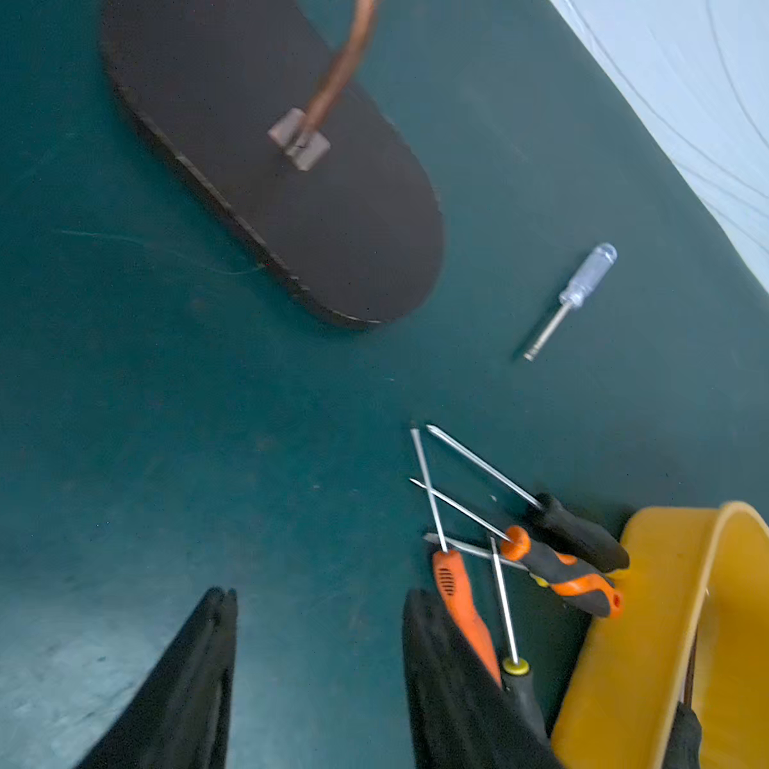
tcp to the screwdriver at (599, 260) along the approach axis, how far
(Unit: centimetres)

29.5 centimetres

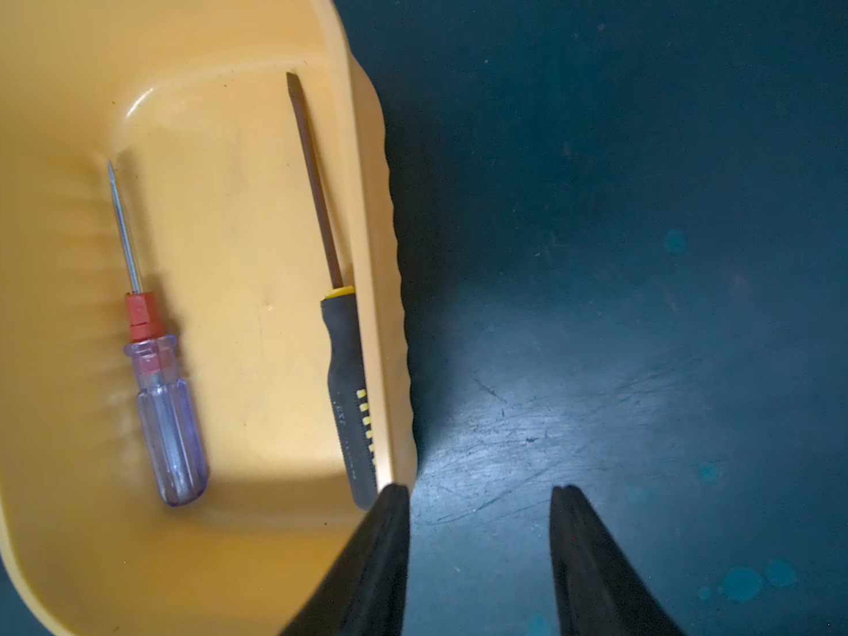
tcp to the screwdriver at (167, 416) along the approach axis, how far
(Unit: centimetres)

8.8 centimetres

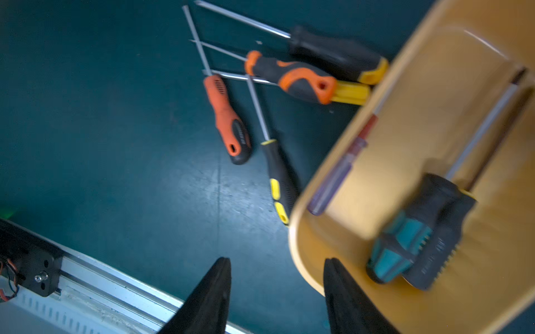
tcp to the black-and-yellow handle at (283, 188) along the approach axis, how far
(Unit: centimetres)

9.8 centimetres

